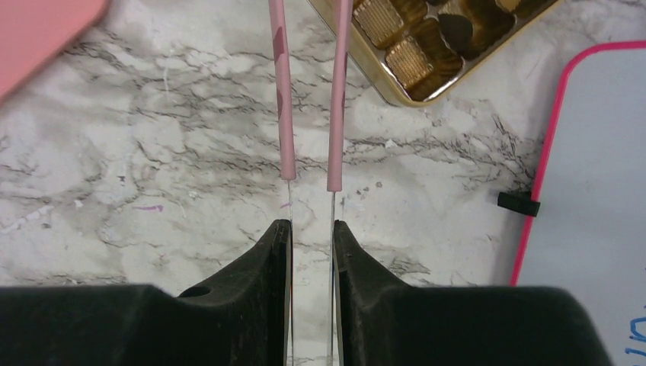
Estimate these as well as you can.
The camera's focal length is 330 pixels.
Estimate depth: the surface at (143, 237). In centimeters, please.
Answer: ~29.8 centimeters
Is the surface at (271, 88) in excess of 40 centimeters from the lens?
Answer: nope
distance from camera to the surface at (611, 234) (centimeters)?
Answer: ~24.4 centimeters
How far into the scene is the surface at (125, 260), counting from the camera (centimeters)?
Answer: ~30.3 centimeters
